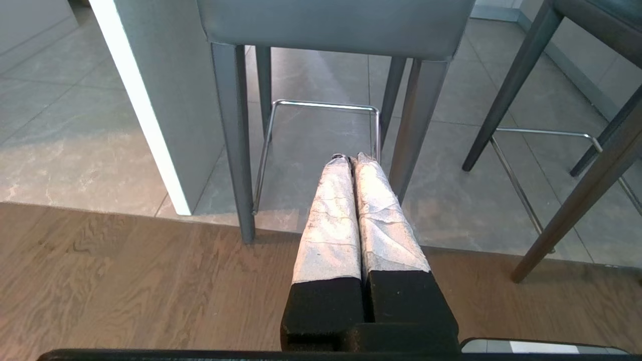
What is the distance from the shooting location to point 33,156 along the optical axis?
3.230ft

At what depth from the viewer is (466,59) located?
65.09 inches

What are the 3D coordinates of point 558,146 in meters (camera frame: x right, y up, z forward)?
(0.875, 0.135, 1.197)

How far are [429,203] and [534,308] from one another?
36.6 centimetres

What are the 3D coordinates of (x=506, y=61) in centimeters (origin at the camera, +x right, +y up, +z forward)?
(94.5, 62.5, 166.5)

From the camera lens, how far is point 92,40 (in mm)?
1555

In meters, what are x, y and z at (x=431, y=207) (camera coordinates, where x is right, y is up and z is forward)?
(0.318, -0.073, 0.956)

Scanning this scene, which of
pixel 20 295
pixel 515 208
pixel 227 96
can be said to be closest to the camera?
pixel 227 96

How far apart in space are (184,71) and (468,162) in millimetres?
869

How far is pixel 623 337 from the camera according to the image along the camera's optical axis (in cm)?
72.4

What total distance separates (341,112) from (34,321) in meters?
1.074

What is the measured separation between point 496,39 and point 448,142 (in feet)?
3.594

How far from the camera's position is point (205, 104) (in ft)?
2.890

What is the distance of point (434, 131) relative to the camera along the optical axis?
122.6cm

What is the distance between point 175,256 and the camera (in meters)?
0.779

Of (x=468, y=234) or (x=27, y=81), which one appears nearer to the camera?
(x=468, y=234)

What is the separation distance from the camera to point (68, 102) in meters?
1.193

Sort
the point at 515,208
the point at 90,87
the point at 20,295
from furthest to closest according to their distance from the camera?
the point at 90,87, the point at 515,208, the point at 20,295

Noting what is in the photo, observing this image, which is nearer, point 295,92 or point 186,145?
point 186,145

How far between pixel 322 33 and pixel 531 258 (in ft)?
2.252

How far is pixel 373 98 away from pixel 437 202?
1.938ft

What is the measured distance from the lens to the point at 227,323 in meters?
0.682

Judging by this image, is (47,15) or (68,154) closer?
(68,154)
